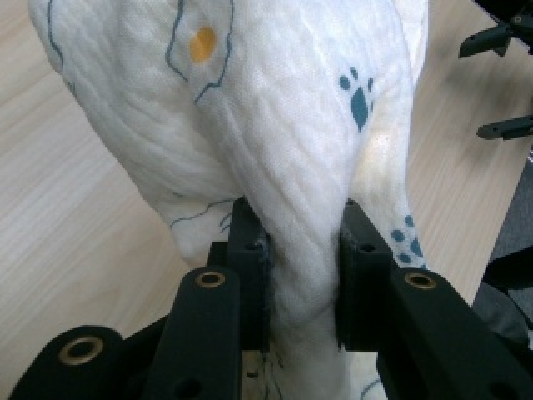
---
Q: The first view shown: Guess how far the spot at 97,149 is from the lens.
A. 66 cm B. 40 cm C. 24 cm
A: C
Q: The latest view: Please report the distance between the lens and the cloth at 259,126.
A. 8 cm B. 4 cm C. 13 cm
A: A
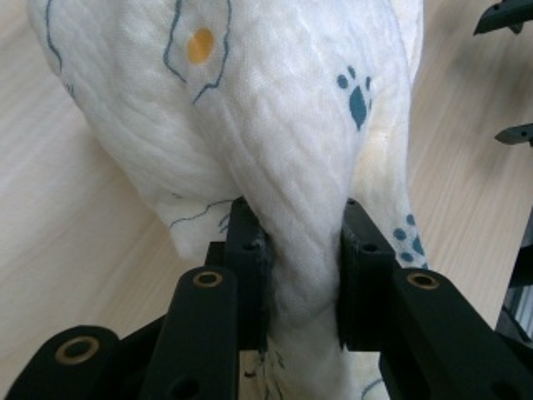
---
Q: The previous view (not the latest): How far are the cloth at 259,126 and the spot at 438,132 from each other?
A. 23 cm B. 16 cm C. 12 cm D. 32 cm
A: D
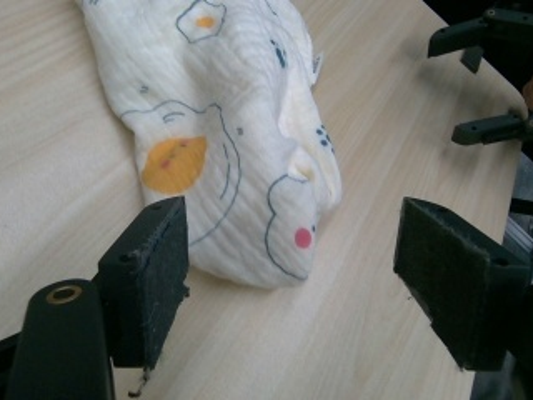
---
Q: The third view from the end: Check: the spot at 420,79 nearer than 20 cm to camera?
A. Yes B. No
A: B
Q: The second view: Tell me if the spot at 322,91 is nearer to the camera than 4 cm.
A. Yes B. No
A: B
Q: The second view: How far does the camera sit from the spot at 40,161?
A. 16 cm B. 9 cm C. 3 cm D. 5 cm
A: A
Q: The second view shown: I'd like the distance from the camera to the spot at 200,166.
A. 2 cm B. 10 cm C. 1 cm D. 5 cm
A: B
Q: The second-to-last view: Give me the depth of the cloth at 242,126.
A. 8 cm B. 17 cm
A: A
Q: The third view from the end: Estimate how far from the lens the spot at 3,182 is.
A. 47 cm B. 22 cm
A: B
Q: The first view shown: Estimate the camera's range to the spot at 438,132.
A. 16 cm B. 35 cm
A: B
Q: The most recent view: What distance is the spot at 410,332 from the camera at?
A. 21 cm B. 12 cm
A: A
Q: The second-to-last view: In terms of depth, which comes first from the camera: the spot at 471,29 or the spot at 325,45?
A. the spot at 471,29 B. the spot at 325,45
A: B
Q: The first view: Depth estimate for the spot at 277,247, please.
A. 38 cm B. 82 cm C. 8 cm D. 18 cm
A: C
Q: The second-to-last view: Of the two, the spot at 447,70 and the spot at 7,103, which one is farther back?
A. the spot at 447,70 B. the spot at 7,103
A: A
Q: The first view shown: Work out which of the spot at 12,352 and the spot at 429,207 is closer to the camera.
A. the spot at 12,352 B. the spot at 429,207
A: A
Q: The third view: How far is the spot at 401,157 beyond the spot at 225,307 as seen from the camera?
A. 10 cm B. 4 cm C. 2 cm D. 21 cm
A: A
